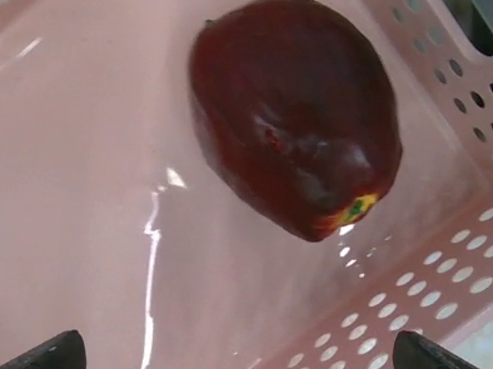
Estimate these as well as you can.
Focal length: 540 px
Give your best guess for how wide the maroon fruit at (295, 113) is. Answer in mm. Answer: 65
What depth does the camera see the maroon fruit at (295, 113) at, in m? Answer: 0.173
